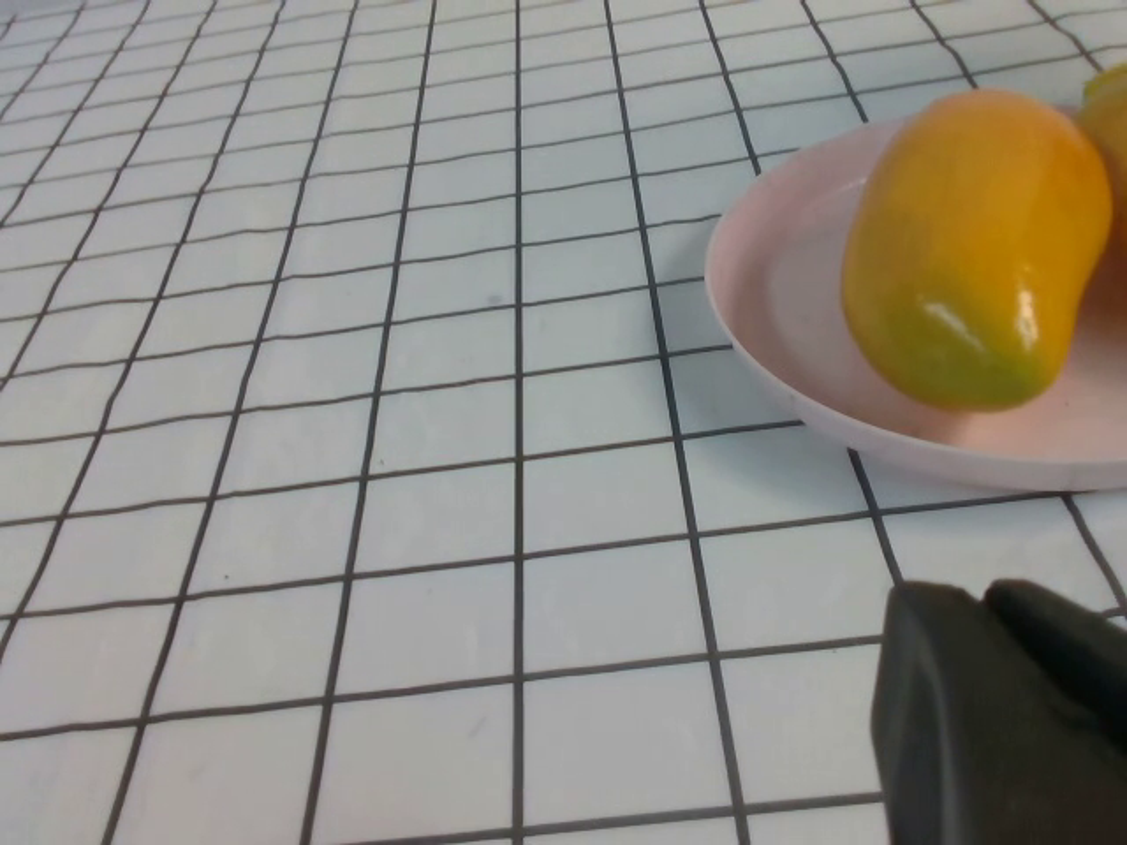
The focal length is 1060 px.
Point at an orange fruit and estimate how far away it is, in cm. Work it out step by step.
Pixel: (976, 249)
Opposite edges: (859, 210), (1085, 289)
Apparent span = sqrt((1085 - 859)^2 + (289 - 210)^2) = 239 px
Physical span ≈ 6.1 cm
Depth = focal length * physical span / apparent span = 1060 * 6.1 / 239 = 27.1 cm
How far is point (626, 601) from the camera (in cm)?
27.0
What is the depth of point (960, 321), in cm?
25.7
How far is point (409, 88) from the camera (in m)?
0.53
